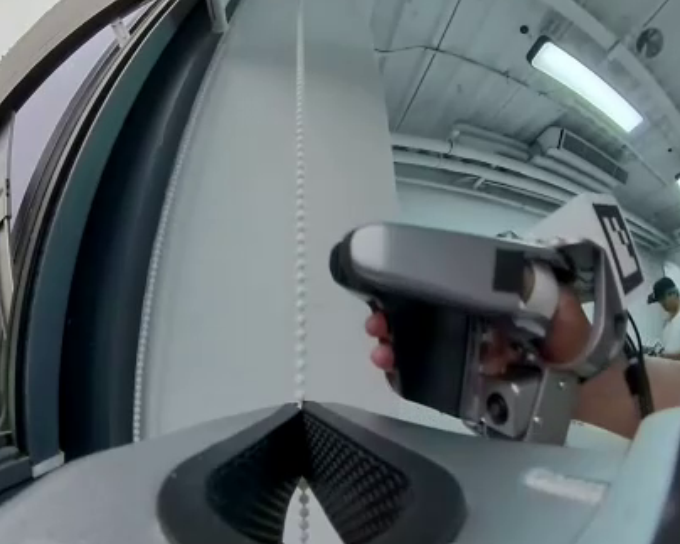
Now find how far the surface at (253, 265) is from the surface at (260, 229). (in millimeters) Format: JSON
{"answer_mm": 34}

What is the direct line distance between the surface at (170, 138) and the surface at (404, 426), in millimeters? Format: JSON
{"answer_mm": 294}

Could you estimate how far the surface at (170, 138) is from the camera, in millimeters? Format: JSON
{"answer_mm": 203}

Where along the depth axis is the surface at (260, 229), counting from the camera, in millimeters? Format: JSON
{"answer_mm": 223}

What is the depth value of the surface at (236, 401), in millimeters? Format: JSON
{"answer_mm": 183}

The surface at (96, 359) is how far from the surface at (61, 253), in millimeters? Format: JSON
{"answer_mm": 86}

Report the depth difference of the surface at (253, 265) with respect to the surface at (61, 253). (in millimeters) Format: JSON
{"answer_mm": 101}

